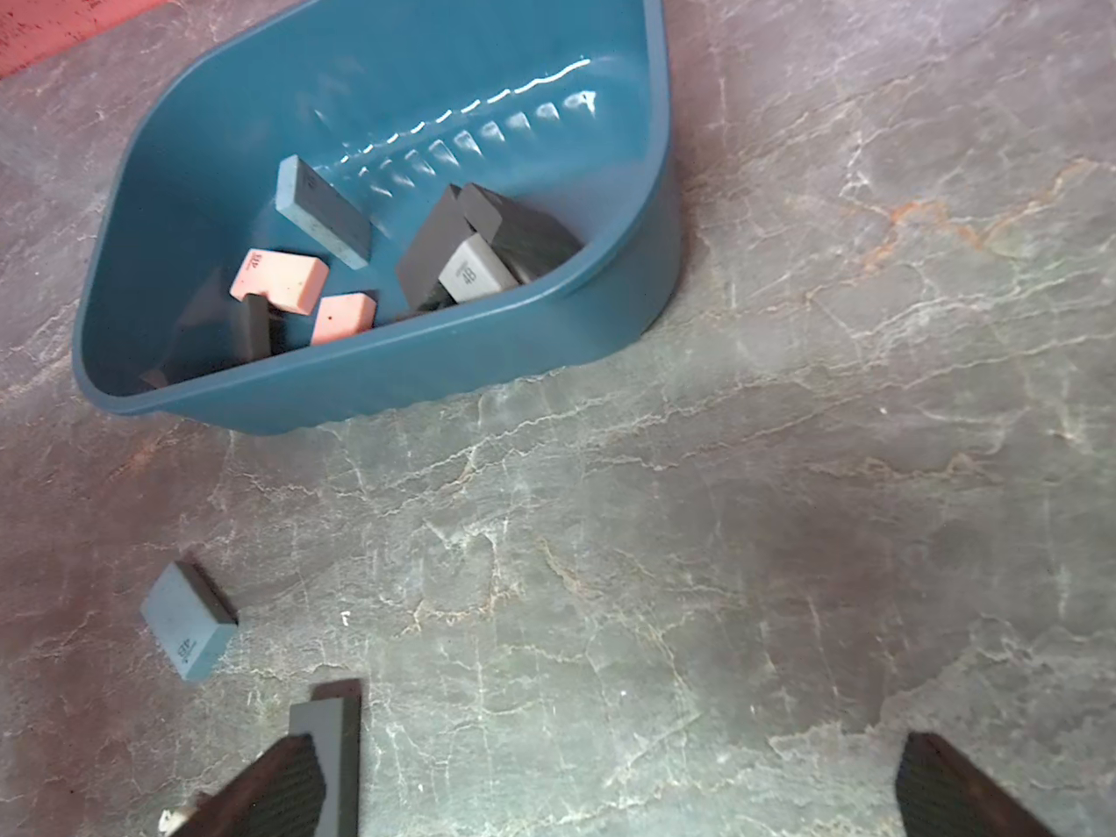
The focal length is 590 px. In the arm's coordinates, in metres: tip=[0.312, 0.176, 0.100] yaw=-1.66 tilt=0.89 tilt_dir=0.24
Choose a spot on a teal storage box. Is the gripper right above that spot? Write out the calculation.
Teal storage box: at (479, 63)
Spot straight below the gripper: (721, 733)
Offset right in the image: about -0.089 m
Offset up in the image: about 0.255 m
Image right, in the arm's axes = (cos(yaw), sin(yaw)) = (cos(-1.66), sin(-1.66)) = (-0.089, -0.996)
Image up, in the arm's axes = (-sin(yaw), cos(yaw)) = (0.996, -0.089)
Move = offset right * image right + offset up * image up = -0.089 * (-0.089, -0.996) + 0.255 * (0.996, -0.089) = (0.262, 0.066) m
New position = tip + move = (0.312, 0.176) + (0.262, 0.066) = (0.574, 0.242) m
Distance to move = sqrt(0.262^2 + 0.066^2) = 0.270 m
Lined up (within 0.02 m)? 0.270 >= 0.02, so no
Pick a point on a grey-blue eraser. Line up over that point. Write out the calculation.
Grey-blue eraser: at (187, 615)
Spot straight below the gripper: (721, 733)
Offset right in the image: about -0.218 m
Offset up in the image: about 0.035 m
Image right, in the arm's axes = (cos(yaw), sin(yaw)) = (cos(-1.66), sin(-1.66)) = (-0.089, -0.996)
Image up, in the arm's axes = (-sin(yaw), cos(yaw)) = (0.996, -0.089)
Move = offset right * image right + offset up * image up = -0.218 * (-0.089, -0.996) + 0.035 * (0.996, -0.089) = (0.054, 0.214) m
New position = tip + move = (0.312, 0.176) + (0.054, 0.214) = (0.366, 0.390) m
Distance to move = sqrt(0.054^2 + 0.214^2) = 0.221 m
Lined up before moving (within 0.02 m)? 0.221 >= 0.02, so no
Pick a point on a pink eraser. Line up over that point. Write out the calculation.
Pink eraser: at (275, 275)
Spot straight below the gripper: (721, 733)
Offset right in the image: about -0.201 m
Offset up in the image: about 0.181 m
Image right, in the arm's axes = (cos(yaw), sin(yaw)) = (cos(-1.66), sin(-1.66)) = (-0.089, -0.996)
Image up, in the arm's axes = (-sin(yaw), cos(yaw)) = (0.996, -0.089)
Move = offset right * image right + offset up * image up = -0.201 * (-0.089, -0.996) + 0.181 * (0.996, -0.089) = (0.198, 0.184) m
New position = tip + move = (0.312, 0.176) + (0.198, 0.184) = (0.510, 0.360) m
Distance to move = sqrt(0.198^2 + 0.184^2) = 0.270 m
Lined up before moving (within 0.02 m)? 0.270 >= 0.02, so no
